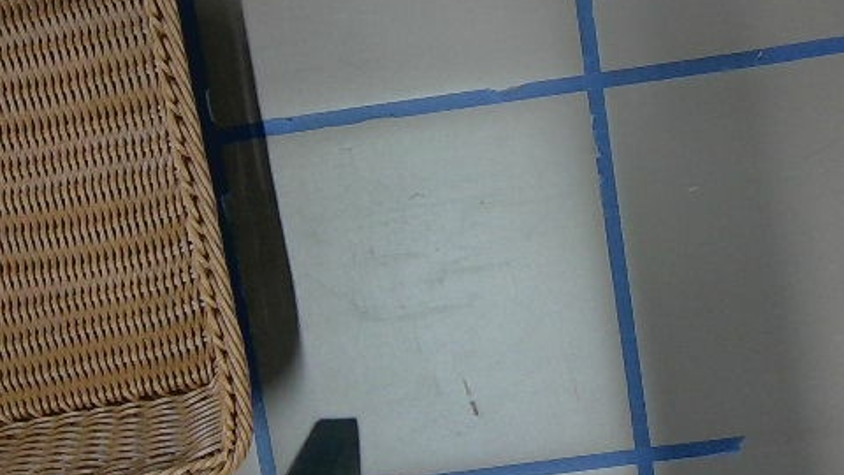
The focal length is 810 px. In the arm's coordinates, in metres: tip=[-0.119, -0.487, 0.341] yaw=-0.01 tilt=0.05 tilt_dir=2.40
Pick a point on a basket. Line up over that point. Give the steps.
Basket: at (80, 164)
Where the gripper would land: (579, 198)
Error right in the image: about -0.304 m
Error up in the image: about 0.024 m
Image right, in the arm's axes = (cos(yaw), sin(yaw)) = (cos(-0.01), sin(-0.01)) = (1.000, -0.010)
Image up, in the arm's axes = (-sin(yaw), cos(yaw)) = (0.010, 1.000)
Move = error right * image right + error up * image up = -0.304 * (1.000, -0.010) + 0.024 * (0.010, 1.000) = (-0.304, 0.027) m
New position = tip + move = (-0.119, -0.487) + (-0.304, 0.027) = (-0.423, -0.460) m
Distance to move = sqrt((-0.304)^2 + 0.027^2) = 0.305 m
Lined up before the move (within 0.02 m)? 0.305 >= 0.02, so no
